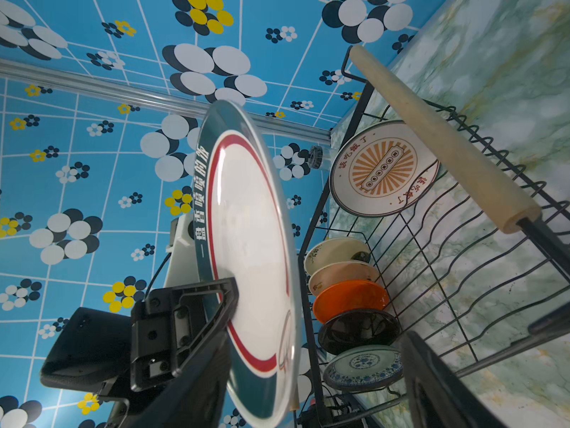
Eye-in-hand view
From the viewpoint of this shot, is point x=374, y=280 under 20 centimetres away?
no
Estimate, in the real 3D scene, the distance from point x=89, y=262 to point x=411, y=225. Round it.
~82 centimetres
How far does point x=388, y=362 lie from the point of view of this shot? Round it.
Looks like 39 centimetres.
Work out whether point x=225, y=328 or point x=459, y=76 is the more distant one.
Point x=459, y=76 is the farther one.
